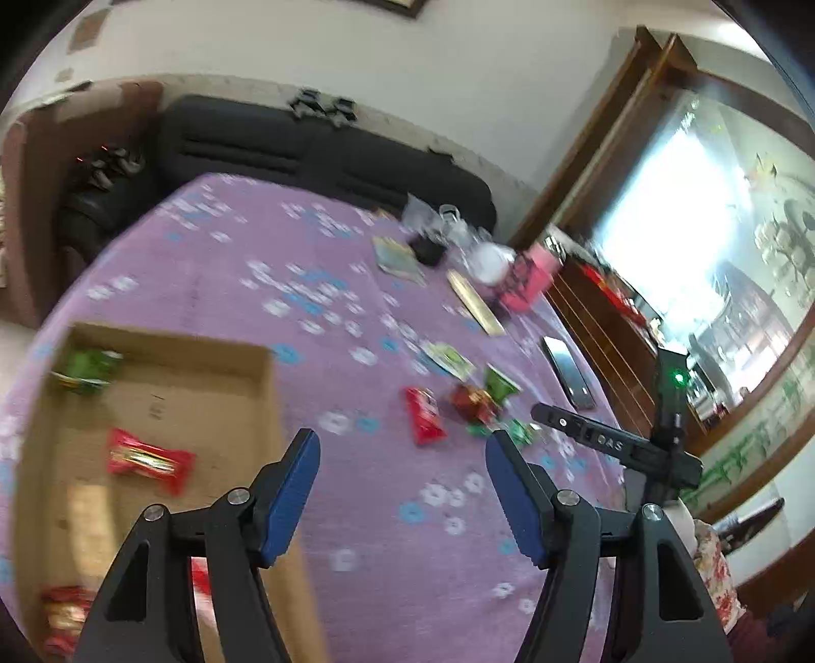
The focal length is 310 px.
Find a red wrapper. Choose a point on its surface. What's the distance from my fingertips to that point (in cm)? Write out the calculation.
Where the fingertips would meet: at (402, 433), depth ≈ 13.1 cm
Red wrapper: at (423, 408), depth ≈ 31.4 cm
Ahead = object depth - fingertip depth = 31.4 - 13.1 = 18.3 cm
Right of the fingertips ≈ 2.1 cm
Down from the fingertips ≈ 2.3 cm
Straight-line distance = √(ahead² + right² + down²) = √(18.3² + 2.1² + 2.3²) = 18.6 cm
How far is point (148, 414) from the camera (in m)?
0.182
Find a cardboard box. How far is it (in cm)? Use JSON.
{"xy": [205, 397], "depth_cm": 22.1}
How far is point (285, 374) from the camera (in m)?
0.282
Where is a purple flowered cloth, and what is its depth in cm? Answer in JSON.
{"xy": [417, 569], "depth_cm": 20.4}
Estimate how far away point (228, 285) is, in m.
0.320
